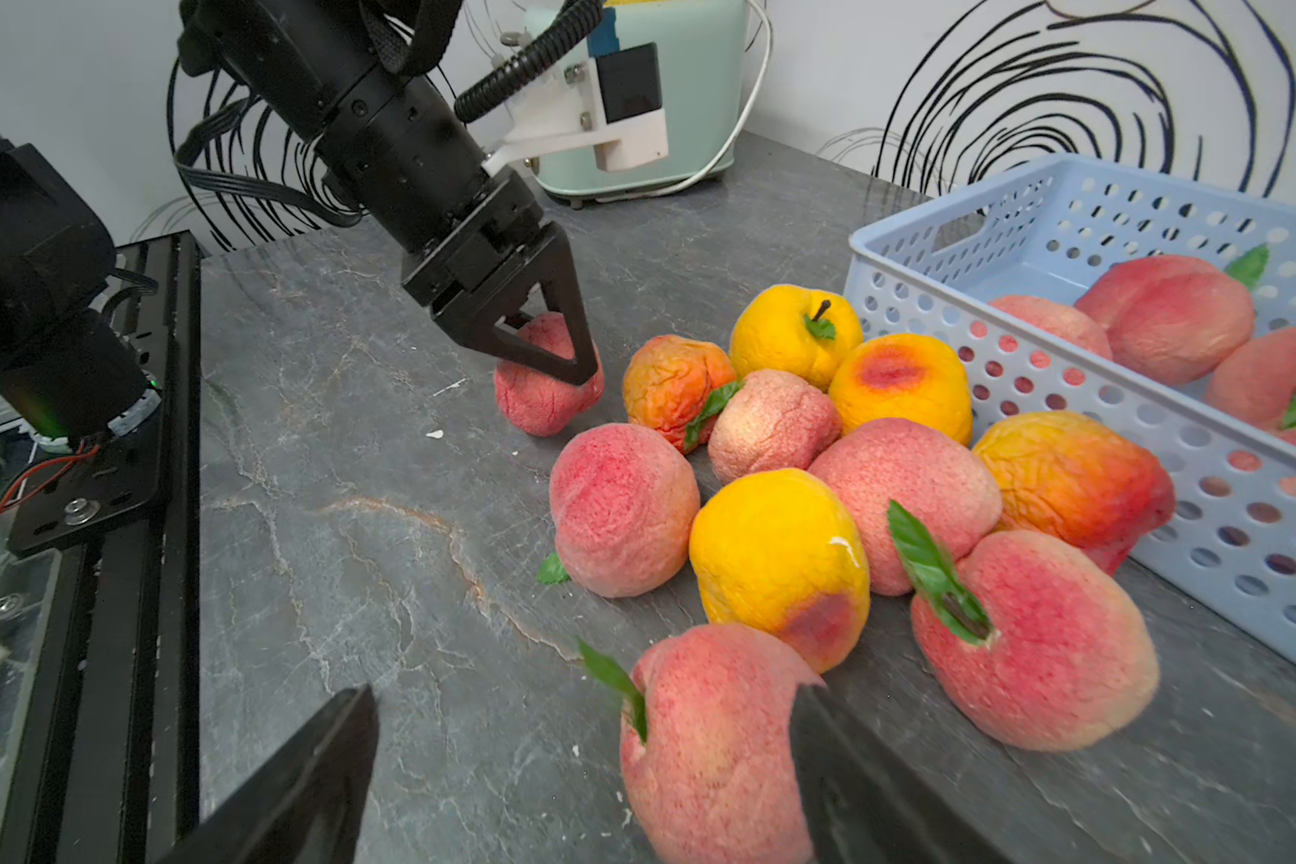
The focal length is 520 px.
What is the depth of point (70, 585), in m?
0.263
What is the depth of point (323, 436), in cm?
33.6
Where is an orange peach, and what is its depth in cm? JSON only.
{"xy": [1086, 487], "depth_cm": 20.3}
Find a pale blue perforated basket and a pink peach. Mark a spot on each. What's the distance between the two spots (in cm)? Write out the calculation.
Pale blue perforated basket: at (1071, 216), depth ~ 40.5 cm
Pink peach: at (621, 487), depth ~ 20.4 cm
Difference across the image ~ 40.9 cm
Depth difference = 40.5 - 20.4 = 20.1 cm
Total distance = sqrt(difference across the image**2 + depth difference**2) = sqrt(40.9**2 + 20.1**2) = 45.6 cm
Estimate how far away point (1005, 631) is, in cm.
17.4
